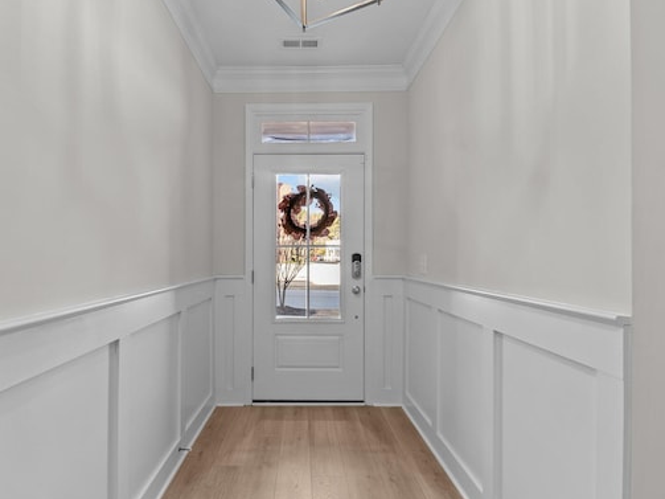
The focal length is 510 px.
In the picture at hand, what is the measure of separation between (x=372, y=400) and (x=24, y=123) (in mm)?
3368

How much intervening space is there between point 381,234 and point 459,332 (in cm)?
149

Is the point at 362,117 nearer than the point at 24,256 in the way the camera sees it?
No

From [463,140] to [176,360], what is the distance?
191 centimetres

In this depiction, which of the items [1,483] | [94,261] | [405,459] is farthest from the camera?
[405,459]

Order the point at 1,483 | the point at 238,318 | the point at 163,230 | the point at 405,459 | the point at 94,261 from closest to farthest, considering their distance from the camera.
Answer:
the point at 1,483, the point at 94,261, the point at 163,230, the point at 405,459, the point at 238,318

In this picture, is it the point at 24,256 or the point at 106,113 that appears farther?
the point at 106,113

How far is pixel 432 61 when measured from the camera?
10.7 ft

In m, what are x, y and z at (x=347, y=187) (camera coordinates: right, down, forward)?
(0.11, -0.49, 4.04)

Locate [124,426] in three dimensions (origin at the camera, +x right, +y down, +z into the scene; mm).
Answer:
(-782, 667, 1865)

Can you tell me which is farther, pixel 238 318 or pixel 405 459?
pixel 238 318

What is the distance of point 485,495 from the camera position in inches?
87.0

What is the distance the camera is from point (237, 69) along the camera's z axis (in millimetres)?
3902

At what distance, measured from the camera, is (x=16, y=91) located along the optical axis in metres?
1.16

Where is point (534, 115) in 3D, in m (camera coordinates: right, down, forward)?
(0.69, -0.46, 1.80)

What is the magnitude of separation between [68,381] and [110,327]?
0.31 m

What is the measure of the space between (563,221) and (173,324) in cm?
197

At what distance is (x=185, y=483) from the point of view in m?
2.55

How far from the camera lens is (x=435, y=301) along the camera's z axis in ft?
10.2

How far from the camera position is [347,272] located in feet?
13.3

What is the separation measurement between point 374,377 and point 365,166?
1669 mm

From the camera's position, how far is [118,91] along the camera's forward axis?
6.12 ft

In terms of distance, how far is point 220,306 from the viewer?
156 inches
